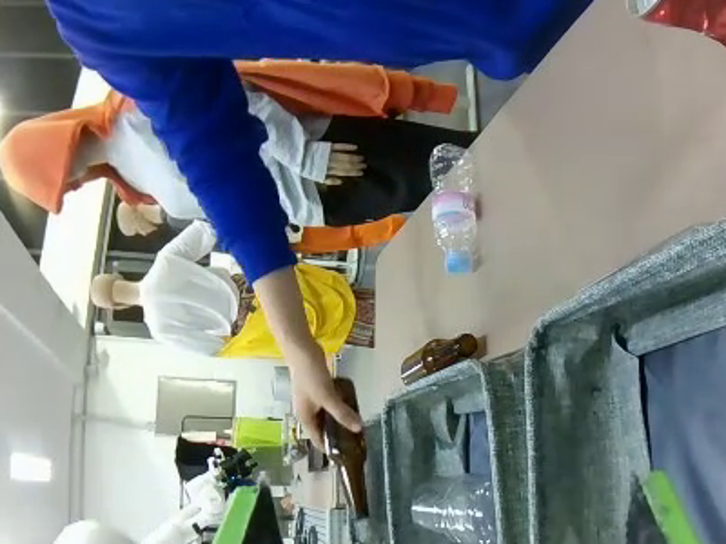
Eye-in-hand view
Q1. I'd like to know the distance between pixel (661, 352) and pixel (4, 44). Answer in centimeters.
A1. 509.3 centimeters.

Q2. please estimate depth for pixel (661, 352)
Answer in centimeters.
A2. 42.7 centimeters.

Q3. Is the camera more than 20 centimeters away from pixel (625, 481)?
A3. Yes.

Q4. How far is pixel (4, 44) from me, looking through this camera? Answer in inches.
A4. 166.1 inches.

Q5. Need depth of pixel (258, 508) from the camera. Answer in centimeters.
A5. 13.1 centimeters.

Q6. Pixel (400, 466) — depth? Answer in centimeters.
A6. 75.5 centimeters.

